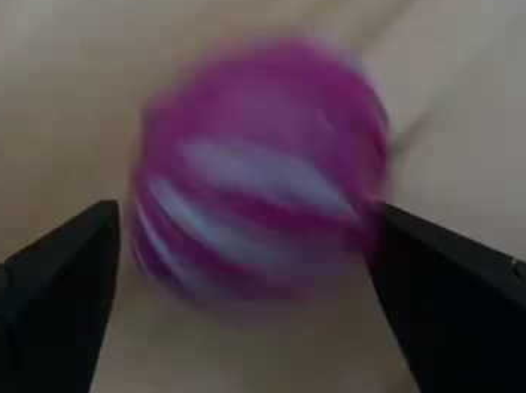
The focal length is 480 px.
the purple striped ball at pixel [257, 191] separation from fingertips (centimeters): 2
